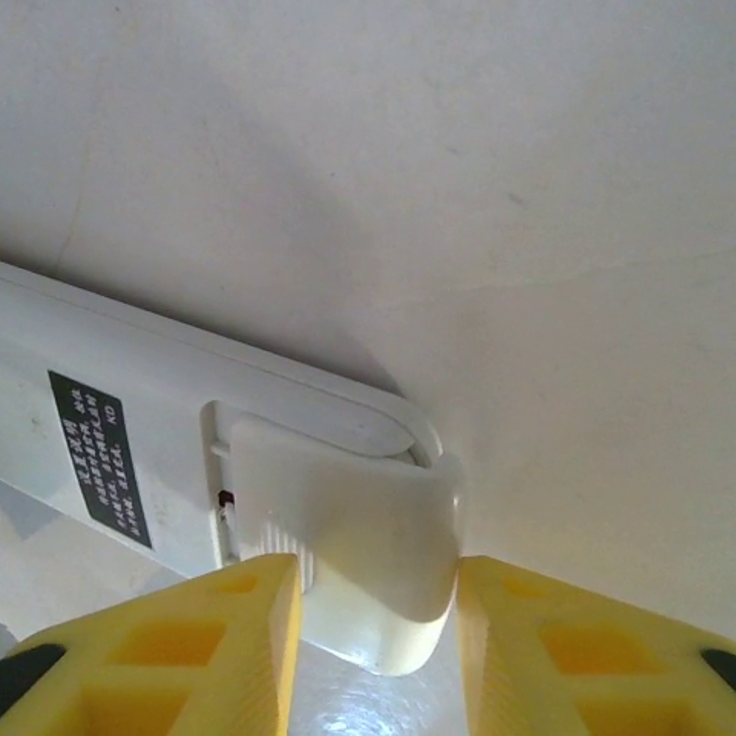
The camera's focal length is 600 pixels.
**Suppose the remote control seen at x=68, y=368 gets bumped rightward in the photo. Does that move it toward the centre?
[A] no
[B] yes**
B

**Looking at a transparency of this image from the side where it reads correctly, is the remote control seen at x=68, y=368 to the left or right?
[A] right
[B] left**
B

